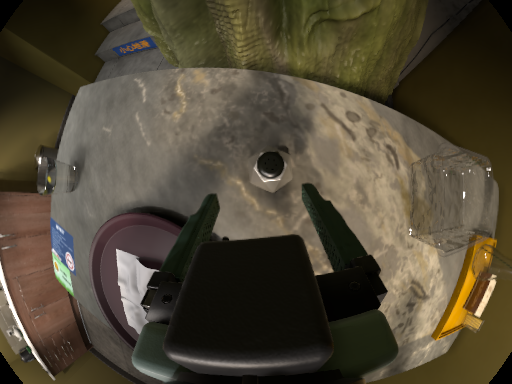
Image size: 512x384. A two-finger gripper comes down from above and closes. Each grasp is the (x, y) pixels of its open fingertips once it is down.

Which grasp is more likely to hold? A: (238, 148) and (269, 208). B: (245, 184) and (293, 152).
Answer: B

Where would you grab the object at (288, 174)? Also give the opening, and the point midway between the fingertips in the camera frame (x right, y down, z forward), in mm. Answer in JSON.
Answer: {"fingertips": [[255, 140], [286, 200]], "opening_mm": 86, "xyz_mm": [19, -28, 227]}

